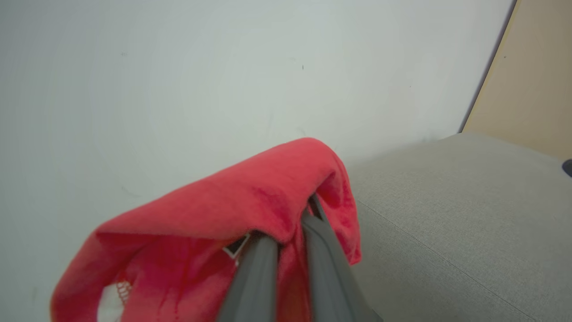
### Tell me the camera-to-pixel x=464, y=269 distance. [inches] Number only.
14.6

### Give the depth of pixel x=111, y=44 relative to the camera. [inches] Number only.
12.2

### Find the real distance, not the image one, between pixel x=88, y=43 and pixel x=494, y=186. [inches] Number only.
34.9

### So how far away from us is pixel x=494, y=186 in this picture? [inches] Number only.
21.3

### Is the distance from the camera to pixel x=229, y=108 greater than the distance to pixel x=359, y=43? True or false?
false

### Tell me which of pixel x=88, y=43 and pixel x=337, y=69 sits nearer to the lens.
pixel x=88, y=43

